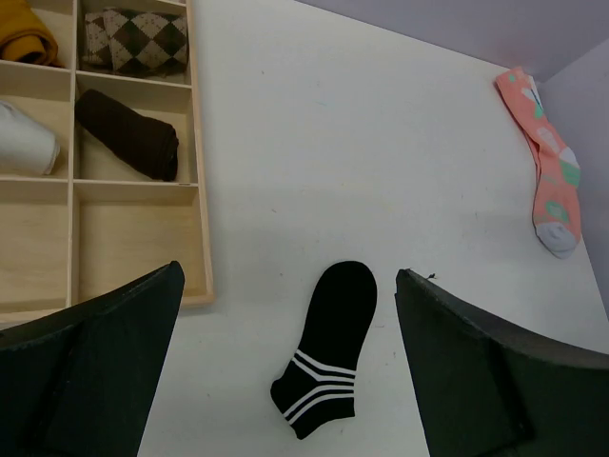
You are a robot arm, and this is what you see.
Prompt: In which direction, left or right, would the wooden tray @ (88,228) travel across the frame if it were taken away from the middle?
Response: left

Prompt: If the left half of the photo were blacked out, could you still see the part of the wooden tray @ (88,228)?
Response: no

